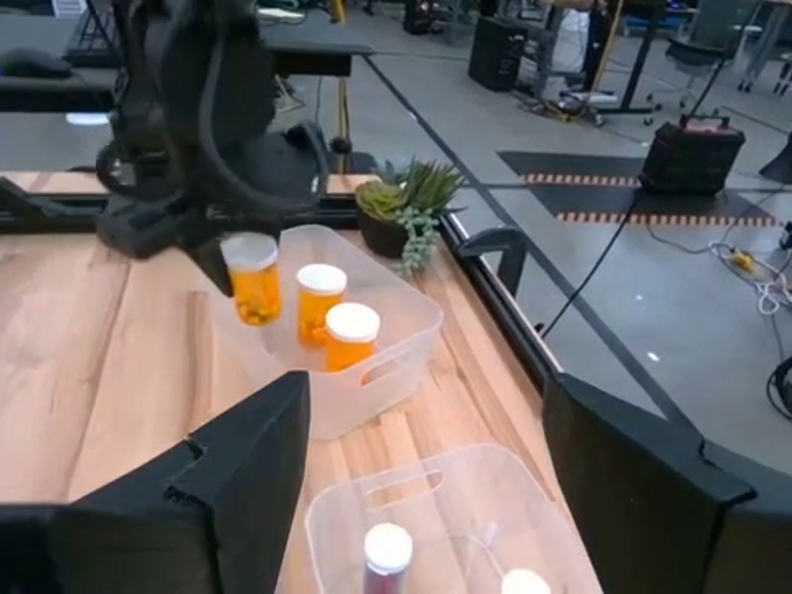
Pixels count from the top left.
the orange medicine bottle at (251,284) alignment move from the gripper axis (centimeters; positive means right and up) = [-11.3, -8.1]
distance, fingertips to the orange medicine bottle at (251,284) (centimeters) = 33.2
